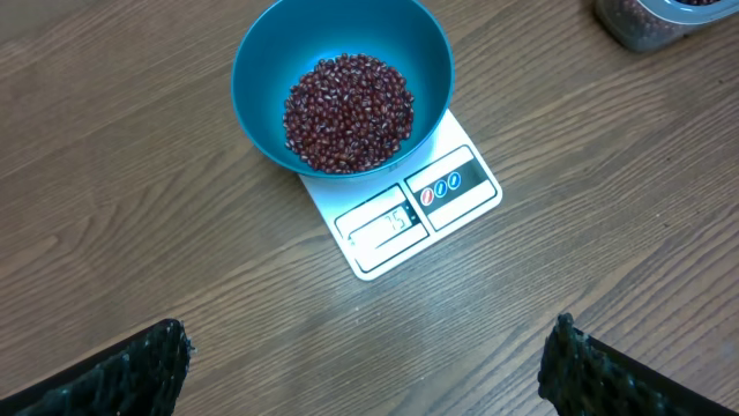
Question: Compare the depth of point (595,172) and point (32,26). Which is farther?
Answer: point (32,26)

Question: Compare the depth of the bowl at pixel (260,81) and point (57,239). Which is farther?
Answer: point (57,239)

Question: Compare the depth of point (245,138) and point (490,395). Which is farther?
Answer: point (245,138)

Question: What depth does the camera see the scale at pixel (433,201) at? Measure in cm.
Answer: about 33.7 cm

